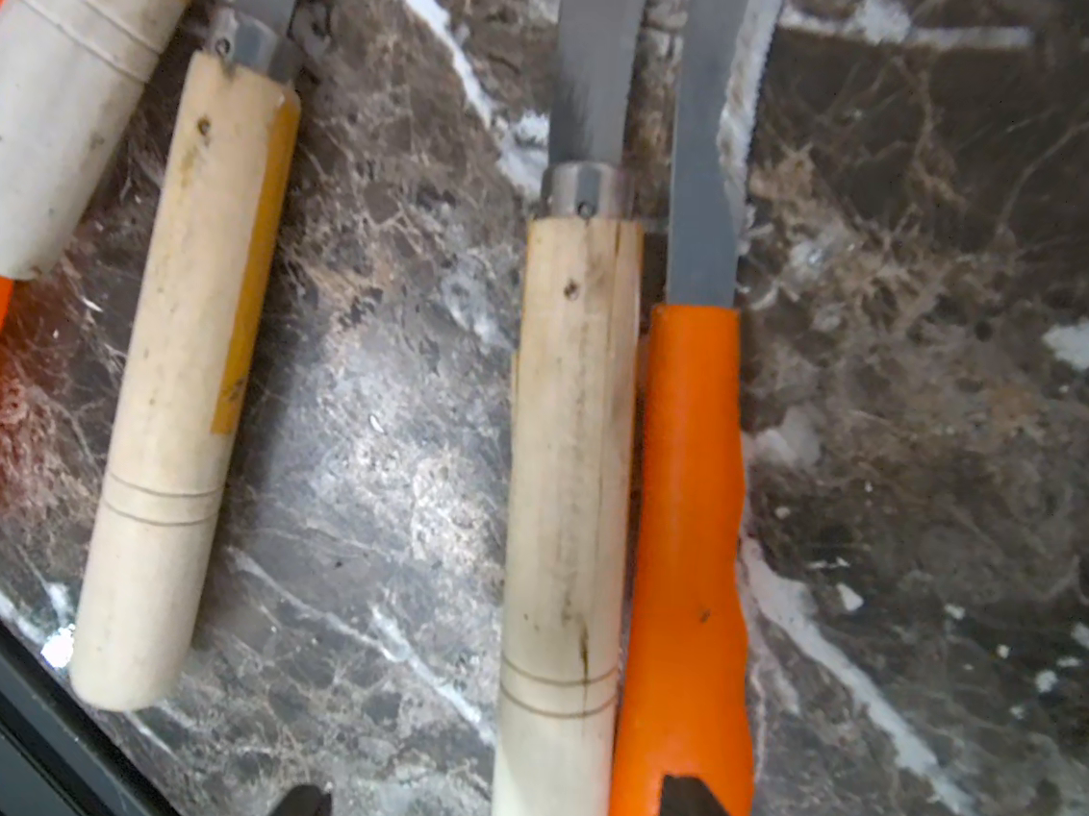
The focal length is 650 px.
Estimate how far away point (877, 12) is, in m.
0.112
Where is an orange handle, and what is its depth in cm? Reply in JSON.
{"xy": [687, 654], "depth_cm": 12.2}
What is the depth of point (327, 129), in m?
0.134
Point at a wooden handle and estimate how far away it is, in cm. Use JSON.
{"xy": [239, 112], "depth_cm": 11.8}
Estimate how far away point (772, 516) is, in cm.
13.1
